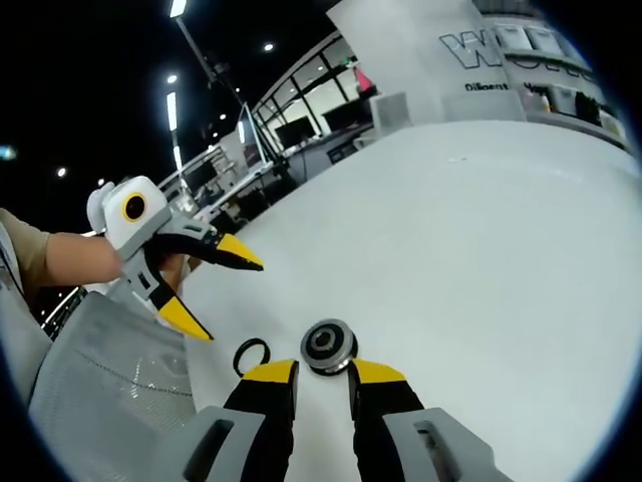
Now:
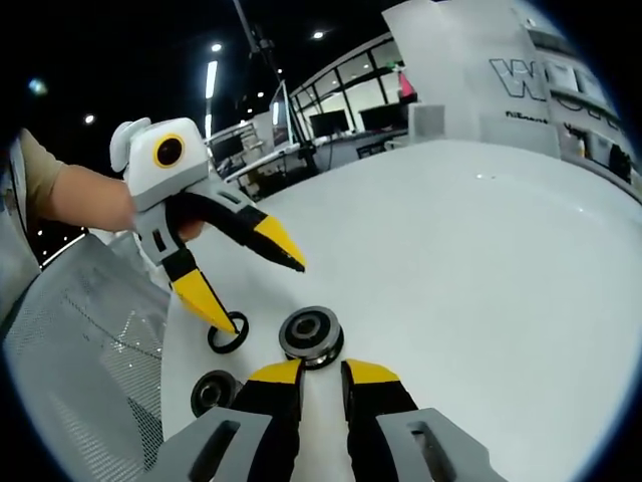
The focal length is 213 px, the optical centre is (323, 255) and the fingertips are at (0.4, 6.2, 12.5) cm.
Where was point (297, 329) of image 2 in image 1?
[316, 343]
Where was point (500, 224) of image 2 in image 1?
[478, 205]
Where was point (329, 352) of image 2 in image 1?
[345, 359]
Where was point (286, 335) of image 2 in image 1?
[307, 350]
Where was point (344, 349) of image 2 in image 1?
[359, 354]
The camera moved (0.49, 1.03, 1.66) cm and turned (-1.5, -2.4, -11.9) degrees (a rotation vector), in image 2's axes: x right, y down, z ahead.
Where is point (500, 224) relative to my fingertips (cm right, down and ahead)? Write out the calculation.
Same point in image 1: (478, 205)
Lens distortion: too large to triangulate
Depth ≈ 18.8 cm
Right of the camera ≈ 21.2 cm
Down from the camera ≈ -3.7 cm
Offset = (right, down, depth) − fingertips = (21.2, -3.7, 18.8) − (0.4, 6.2, 12.5) = (20.8, -9.9, 6.3) cm
Would closing now pinch that exact spot? no
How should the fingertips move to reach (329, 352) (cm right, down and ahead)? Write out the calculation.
Same point in image 1: (345, 359)
Lens distortion: small
Corrected for the turn = (345, 359) rotated by (1.5, 2.4, 11.9) degrees = (332, 356)
Shift in y = 356 − 352 = 4 px, too small to triangulate
Depth ≈ 12.3 cm
Right of the camera ≈ 0.4 cm
Down from the camera ≈ 6.1 cm
Offset = (right, down, depth) − fingertips = (0.4, 6.1, 12.3) − (0.4, 6.2, 12.5) = (0.0, -0.1, -0.2) cm
Would closing now pinch that exact spot? yes
